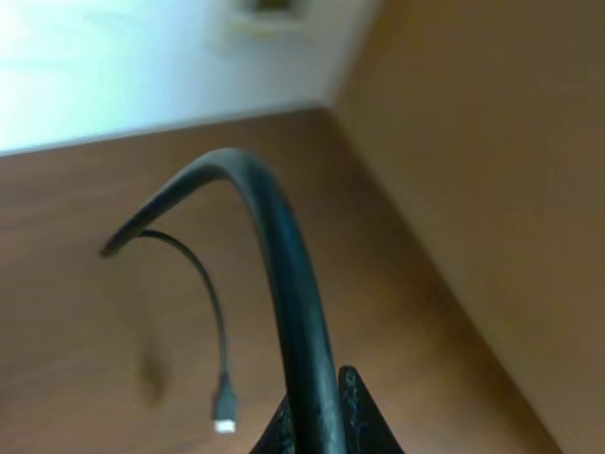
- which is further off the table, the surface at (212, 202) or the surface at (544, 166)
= surface at (544, 166)
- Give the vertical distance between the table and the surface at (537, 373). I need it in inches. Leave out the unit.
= 1.6
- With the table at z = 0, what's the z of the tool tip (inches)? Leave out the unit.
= 16.5
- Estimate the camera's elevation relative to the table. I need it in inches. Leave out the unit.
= 20.2
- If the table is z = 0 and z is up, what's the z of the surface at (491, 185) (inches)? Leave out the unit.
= 6.5
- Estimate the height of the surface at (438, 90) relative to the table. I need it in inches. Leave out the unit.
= 7.6
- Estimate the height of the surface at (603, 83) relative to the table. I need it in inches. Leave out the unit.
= 13.6
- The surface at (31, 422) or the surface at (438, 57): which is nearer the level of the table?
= surface at (31, 422)
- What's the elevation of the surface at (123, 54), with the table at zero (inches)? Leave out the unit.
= 5.6
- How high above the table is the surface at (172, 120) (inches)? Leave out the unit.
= 0.9
